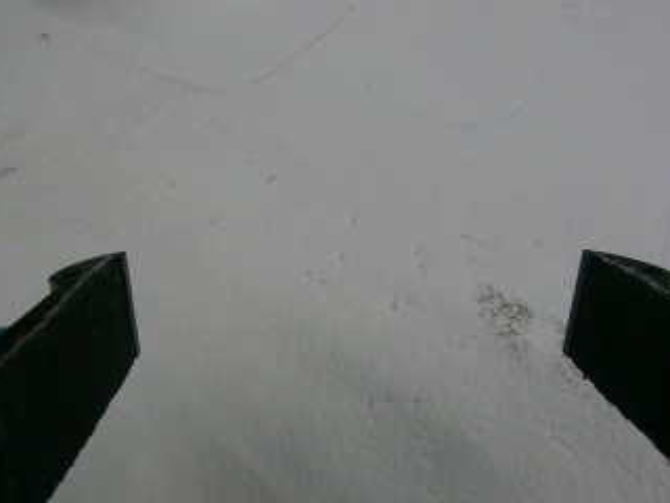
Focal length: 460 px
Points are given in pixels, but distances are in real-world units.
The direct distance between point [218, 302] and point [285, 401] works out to 4.4 cm.
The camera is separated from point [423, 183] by 19.8 cm.
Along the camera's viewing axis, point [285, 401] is 13.7 cm out.
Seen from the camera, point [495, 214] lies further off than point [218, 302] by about 2.8 cm.
